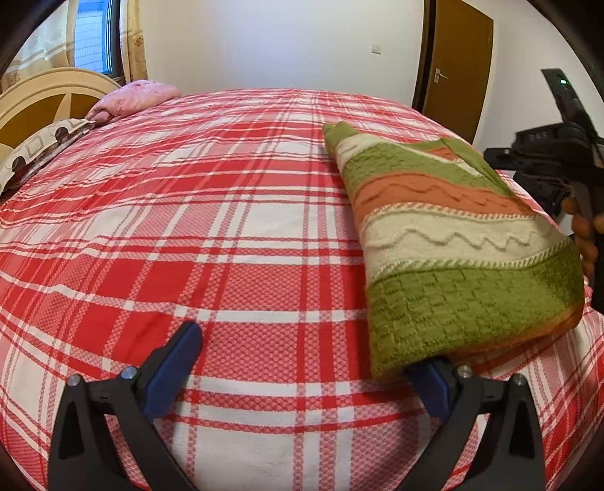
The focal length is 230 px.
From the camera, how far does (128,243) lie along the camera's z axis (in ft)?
0.490

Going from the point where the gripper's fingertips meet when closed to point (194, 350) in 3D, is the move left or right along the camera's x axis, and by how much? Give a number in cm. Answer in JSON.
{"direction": "left", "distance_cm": 4.7}

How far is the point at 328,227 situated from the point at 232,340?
0.107m

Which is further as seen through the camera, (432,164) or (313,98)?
(313,98)

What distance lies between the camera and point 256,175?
0.227 m

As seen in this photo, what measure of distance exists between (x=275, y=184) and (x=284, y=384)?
176 millimetres

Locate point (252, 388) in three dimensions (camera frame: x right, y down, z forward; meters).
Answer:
(-0.019, 0.058, 0.090)

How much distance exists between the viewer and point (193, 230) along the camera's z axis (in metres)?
0.163

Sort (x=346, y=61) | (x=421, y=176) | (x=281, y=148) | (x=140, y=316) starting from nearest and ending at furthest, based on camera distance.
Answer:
1. (x=140, y=316)
2. (x=421, y=176)
3. (x=281, y=148)
4. (x=346, y=61)

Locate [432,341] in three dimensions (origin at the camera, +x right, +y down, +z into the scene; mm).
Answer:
(56, 34, 79)

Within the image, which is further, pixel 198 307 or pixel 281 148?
pixel 281 148

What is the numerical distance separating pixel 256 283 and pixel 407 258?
84mm

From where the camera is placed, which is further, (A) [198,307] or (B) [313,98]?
(B) [313,98]

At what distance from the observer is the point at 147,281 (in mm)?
127

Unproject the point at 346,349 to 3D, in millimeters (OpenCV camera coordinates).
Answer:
(26, 46, 107)

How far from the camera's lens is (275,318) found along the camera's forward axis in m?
0.118

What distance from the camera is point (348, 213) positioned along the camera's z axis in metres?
0.188

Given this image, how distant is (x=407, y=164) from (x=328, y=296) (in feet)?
0.386

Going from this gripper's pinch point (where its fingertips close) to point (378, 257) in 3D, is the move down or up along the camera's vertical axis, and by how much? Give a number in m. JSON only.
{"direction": "up", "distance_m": 0.035}

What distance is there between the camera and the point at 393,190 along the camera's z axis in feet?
0.434

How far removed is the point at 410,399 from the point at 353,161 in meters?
0.177

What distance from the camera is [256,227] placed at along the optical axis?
16.8 cm

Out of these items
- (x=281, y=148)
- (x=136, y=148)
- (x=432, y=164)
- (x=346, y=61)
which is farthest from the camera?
(x=346, y=61)

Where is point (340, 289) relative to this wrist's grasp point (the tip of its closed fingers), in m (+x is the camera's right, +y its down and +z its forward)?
(0.027, -0.016, 0.003)

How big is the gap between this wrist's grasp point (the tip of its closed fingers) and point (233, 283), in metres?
0.041

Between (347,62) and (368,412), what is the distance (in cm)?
233.5

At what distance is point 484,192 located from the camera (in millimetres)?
143
